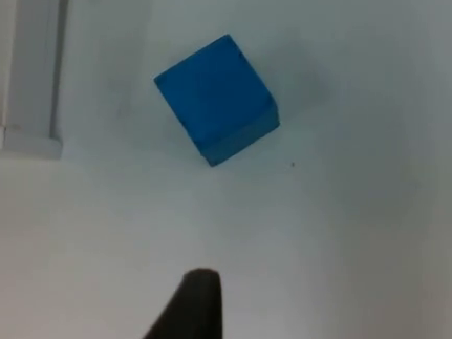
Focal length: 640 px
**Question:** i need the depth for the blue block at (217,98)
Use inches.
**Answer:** 13.3

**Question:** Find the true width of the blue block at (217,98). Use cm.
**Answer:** 4.9

